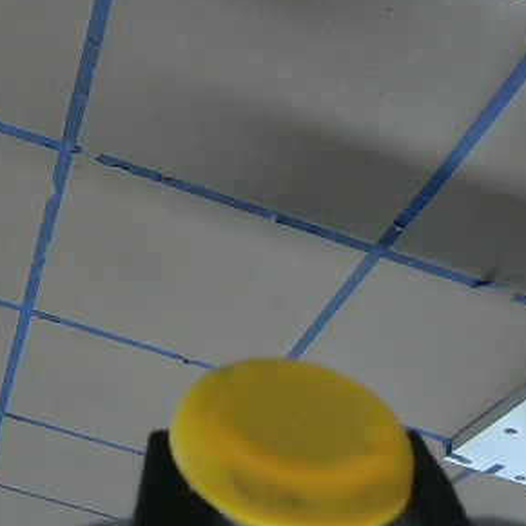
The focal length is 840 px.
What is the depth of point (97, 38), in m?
0.513
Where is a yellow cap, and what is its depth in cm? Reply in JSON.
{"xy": [289, 447], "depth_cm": 13.4}
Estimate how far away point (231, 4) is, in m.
0.476
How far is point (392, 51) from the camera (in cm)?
48.4
